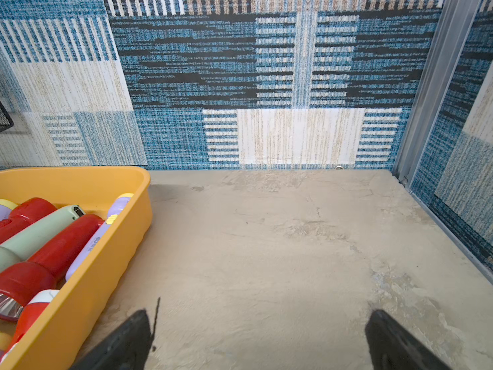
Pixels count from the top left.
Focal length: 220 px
Is the red flashlight at x=33, y=275 rightward of where the gripper currently is?
no
Forward distance along the gripper's pointing direction, fingertips to the red flashlight at x=33, y=275?
4 inches
